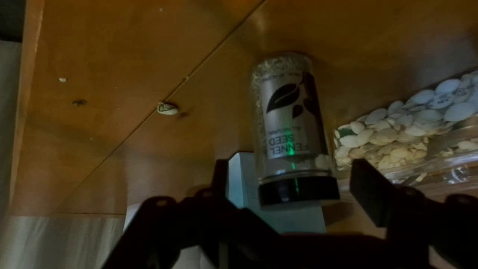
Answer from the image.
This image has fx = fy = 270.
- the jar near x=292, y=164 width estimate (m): 0.040
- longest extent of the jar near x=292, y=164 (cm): 8.7
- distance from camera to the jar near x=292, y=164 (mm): 143
